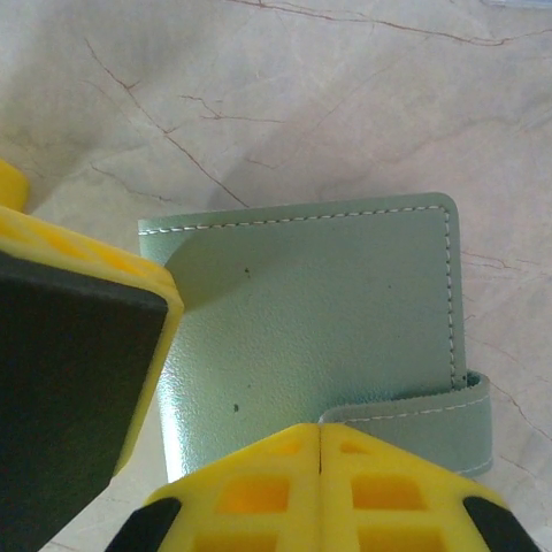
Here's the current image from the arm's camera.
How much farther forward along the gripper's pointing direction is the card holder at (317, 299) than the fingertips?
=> 0.021 metres
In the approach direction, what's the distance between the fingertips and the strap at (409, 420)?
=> 0.009 metres
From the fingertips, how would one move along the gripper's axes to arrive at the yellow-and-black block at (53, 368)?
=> 0.031 metres to the left, 0.040 metres up, 0.026 metres back
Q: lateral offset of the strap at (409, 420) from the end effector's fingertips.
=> 0.020 metres to the right
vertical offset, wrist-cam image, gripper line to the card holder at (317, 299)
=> 0.023 metres up
